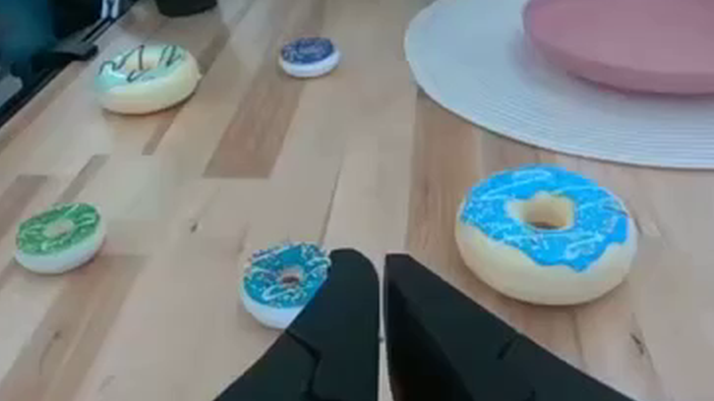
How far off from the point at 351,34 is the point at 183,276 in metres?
0.32

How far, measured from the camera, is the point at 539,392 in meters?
0.06

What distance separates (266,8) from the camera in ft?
2.08

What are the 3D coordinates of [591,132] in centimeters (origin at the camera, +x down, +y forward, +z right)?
(-4.3, 41.2, 14.6)

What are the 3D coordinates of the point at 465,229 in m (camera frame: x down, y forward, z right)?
(0.013, 0.310, 0.051)

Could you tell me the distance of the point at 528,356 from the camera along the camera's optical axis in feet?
0.23

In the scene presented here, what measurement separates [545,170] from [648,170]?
0.277 ft

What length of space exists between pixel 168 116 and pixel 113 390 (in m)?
0.24

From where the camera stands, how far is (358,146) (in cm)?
42.0

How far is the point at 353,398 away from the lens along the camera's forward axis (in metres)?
0.06

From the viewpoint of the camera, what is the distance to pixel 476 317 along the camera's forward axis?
0.268 feet

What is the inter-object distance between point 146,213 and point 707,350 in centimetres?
29.2

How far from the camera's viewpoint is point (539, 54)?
50.6 cm

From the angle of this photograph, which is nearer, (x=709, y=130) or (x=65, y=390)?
(x=65, y=390)

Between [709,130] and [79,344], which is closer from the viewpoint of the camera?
[79,344]

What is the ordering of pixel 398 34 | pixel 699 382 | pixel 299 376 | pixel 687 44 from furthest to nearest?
pixel 398 34 → pixel 687 44 → pixel 699 382 → pixel 299 376

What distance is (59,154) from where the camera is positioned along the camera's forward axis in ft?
1.43

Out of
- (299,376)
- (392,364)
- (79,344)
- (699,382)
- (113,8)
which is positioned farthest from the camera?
(113,8)

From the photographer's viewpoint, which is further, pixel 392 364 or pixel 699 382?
pixel 699 382

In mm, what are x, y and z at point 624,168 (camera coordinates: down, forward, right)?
(-19, 384, 155)

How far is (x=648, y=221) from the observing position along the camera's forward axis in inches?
13.57

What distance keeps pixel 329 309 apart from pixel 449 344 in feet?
0.06

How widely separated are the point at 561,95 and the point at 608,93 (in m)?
0.03
